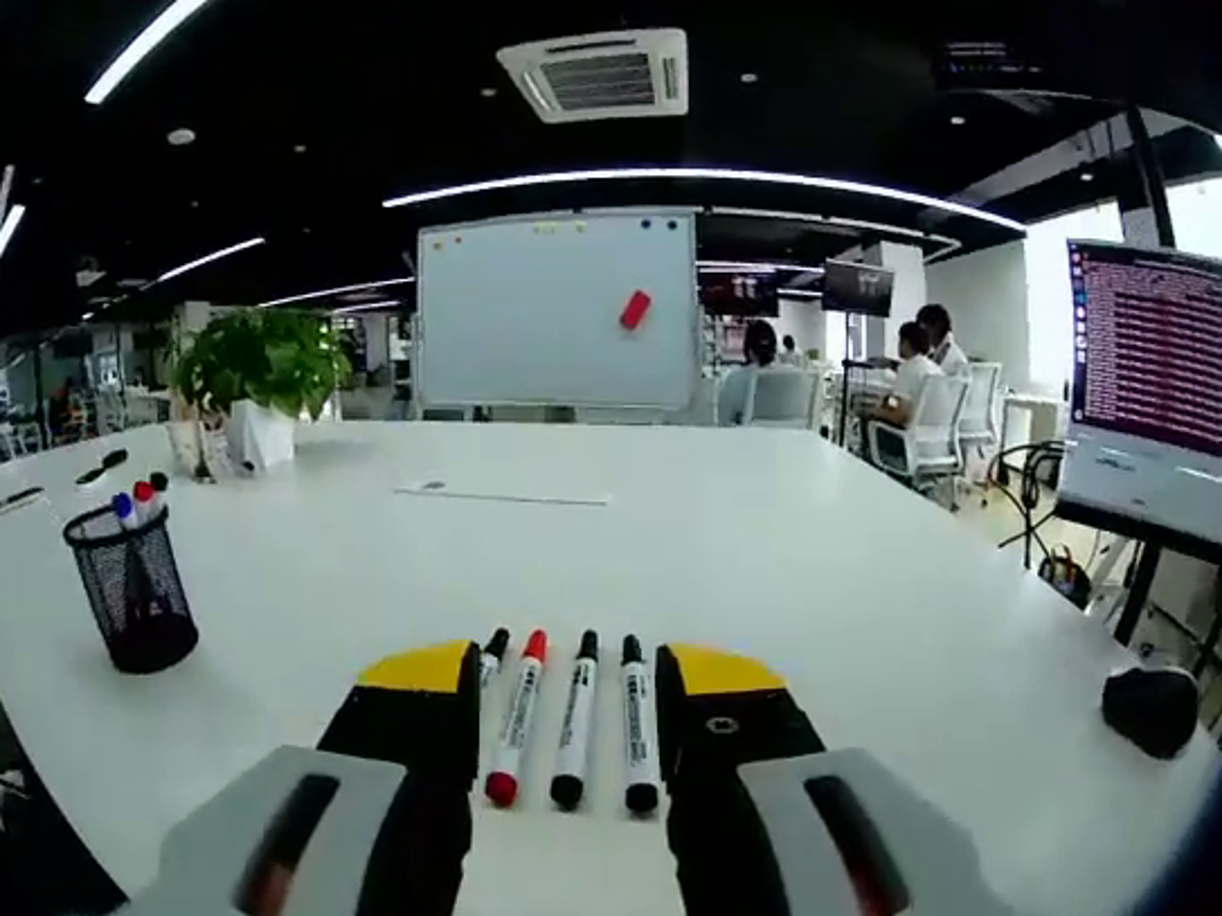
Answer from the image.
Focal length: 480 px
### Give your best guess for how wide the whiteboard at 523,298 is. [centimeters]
59.5 cm

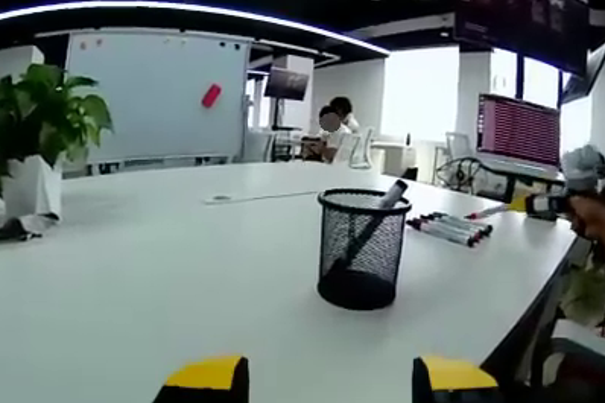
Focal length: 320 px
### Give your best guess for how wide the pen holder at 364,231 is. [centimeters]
7.4 cm

